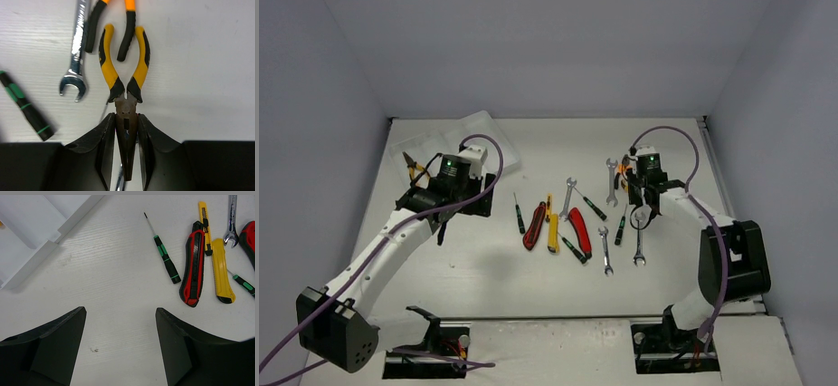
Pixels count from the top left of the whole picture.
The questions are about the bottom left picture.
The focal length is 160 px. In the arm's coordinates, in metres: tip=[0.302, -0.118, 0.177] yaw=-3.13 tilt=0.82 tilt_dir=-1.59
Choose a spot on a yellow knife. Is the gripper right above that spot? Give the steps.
Yellow knife: pixel (220, 265)
Where the gripper would land: (120, 296)
Error right in the picture ≈ 0.189 m
Error up in the picture ≈ 0.061 m
Picture right, in the arm's axes = (cos(yaw), sin(yaw)) = (cos(-3.13), sin(-3.13)) = (-1.000, -0.012)
Picture up, in the arm's axes = (-sin(yaw), cos(yaw)) = (0.012, -1.000)
Move = error right × picture right + error up × picture up = 0.189 × (-1.000, -0.012) + 0.061 × (0.012, -1.000) = (-0.188, -0.063) m
Target = tip + move = (0.302, -0.118) + (-0.188, -0.063) = (0.114, -0.181) m
Distance to move = √((-0.188)² + (-0.063)²) = 0.198 m
Lined up (within 0.02 m)? 0.198 ≥ 0.02, so no
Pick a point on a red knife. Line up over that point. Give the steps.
Red knife: pixel (194, 265)
Where the gripper would land: (120, 296)
Error right in the picture ≈ 0.137 m
Error up in the picture ≈ 0.060 m
Picture right, in the arm's axes = (cos(yaw), sin(yaw)) = (cos(-3.13), sin(-3.13)) = (-1.000, -0.012)
Picture up, in the arm's axes = (-sin(yaw), cos(yaw)) = (0.012, -1.000)
Move = error right × picture right + error up × picture up = 0.137 × (-1.000, -0.012) + 0.060 × (0.012, -1.000) = (-0.136, -0.062) m
Target = tip + move = (0.302, -0.118) + (-0.136, -0.062) = (0.166, -0.180) m
Distance to move = √((-0.136)² + (-0.062)²) = 0.149 m
Lined up before moving (within 0.02 m)? 0.149 ≥ 0.02, so no
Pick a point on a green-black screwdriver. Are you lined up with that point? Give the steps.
Green-black screwdriver: pixel (166, 258)
Where the gripper would land: (120, 296)
Error right in the picture ≈ 0.087 m
Error up in the picture ≈ 0.072 m
Picture right, in the arm's axes = (cos(yaw), sin(yaw)) = (cos(-3.13), sin(-3.13)) = (-1.000, -0.012)
Picture up, in the arm's axes = (-sin(yaw), cos(yaw)) = (0.012, -1.000)
Move = error right × picture right + error up × picture up = 0.087 × (-1.000, -0.012) + 0.072 × (0.012, -1.000) = (-0.086, -0.073) m
Target = tip + move = (0.302, -0.118) + (-0.086, -0.073) = (0.216, -0.191) m
Distance to move = √((-0.086)² + (-0.073)²) = 0.113 m
Lined up (within 0.02 m)? 0.113 ≥ 0.02, so no
